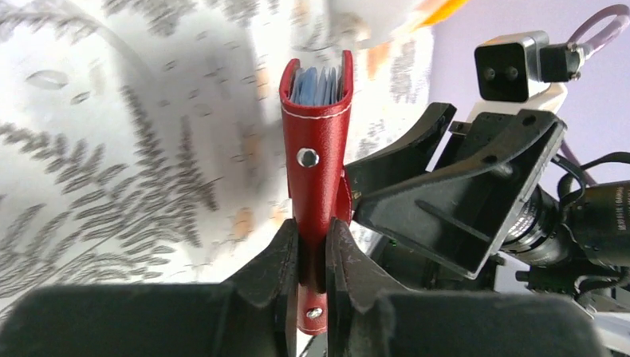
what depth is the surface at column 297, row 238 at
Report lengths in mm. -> Its depth is about 118 mm.
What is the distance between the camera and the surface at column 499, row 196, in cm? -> Approximately 19.0 cm.
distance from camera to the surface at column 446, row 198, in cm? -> I'd say 18.5 cm.
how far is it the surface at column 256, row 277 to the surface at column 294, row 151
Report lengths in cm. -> They're about 4.1 cm apart.
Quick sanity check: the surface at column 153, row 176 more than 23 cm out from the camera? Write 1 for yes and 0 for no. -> 0
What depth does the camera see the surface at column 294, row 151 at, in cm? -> About 10.6 cm.
